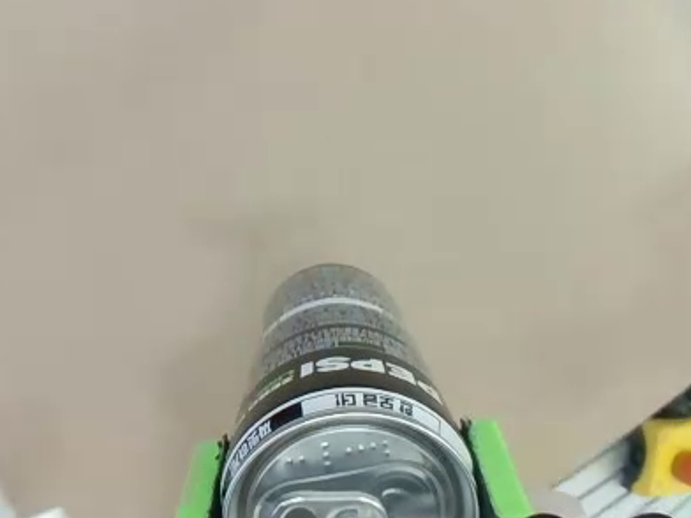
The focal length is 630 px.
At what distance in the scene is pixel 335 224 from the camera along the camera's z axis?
0.42 meters

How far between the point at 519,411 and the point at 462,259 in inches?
4.62

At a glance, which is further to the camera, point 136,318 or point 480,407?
point 480,407

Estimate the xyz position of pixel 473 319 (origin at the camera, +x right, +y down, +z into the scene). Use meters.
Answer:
(0.089, 0.042, 0.436)

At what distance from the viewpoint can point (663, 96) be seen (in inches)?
18.84

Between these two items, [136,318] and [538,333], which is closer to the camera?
[136,318]

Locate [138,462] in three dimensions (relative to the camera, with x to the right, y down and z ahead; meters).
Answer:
(-0.137, 0.134, 0.390)

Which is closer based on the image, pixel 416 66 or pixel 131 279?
pixel 131 279

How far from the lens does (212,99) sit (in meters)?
0.41

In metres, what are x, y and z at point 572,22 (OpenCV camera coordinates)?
(0.181, -0.191, 0.466)

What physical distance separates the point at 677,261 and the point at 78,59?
0.48 metres

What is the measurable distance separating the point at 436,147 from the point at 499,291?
11.1 centimetres

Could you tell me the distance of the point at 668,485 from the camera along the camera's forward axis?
55.0 centimetres

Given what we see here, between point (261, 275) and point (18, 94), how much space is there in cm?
21.2

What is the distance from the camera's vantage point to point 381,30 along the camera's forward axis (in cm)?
43.7

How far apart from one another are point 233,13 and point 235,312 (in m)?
0.21

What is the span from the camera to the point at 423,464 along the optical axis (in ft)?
0.39

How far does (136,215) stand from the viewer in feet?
1.31

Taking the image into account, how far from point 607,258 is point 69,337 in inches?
15.33

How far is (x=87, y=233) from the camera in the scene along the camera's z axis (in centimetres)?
39.3

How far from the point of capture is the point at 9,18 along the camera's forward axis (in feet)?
1.28
